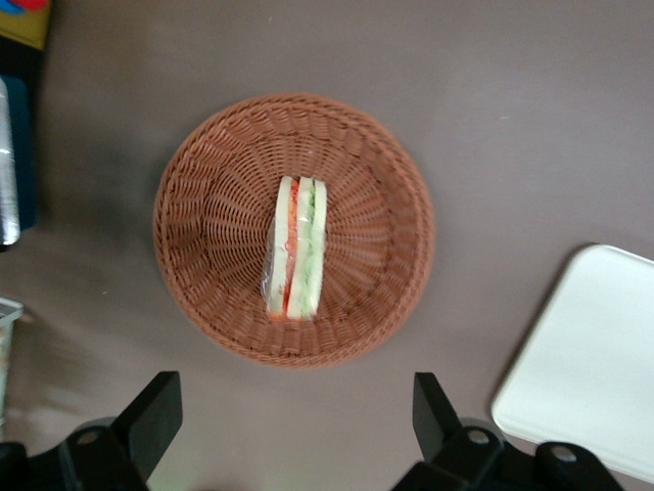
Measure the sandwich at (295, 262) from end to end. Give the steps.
Physical span ≈ 14.3 cm
Endpoints: (290, 318), (304, 177)
Apparent span = √((304 - 290)² + (318 - 177)²) = 142 px
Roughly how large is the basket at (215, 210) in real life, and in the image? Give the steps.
Physical span ≈ 29.9 cm
Endpoints: (153, 230), (433, 230)
Apparent span = 433 - 153 = 280 px
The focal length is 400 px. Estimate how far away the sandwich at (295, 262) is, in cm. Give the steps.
Distance = focal length · physical span / apparent span = 400 · 14.3 / 142 = 40.3 cm
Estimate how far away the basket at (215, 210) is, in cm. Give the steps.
Distance = focal length · physical span / apparent span = 400 · 29.9 / 280 = 42.7 cm
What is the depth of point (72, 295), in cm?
50.5
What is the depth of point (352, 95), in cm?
42.9
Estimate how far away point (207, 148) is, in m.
0.413
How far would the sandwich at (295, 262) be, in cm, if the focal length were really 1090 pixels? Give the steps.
Distance = focal length · physical span / apparent span = 1090 · 14.3 / 142 = 109.8 cm
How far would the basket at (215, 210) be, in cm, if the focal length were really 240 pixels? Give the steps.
Distance = focal length · physical span / apparent span = 240 · 29.9 / 280 = 25.6 cm
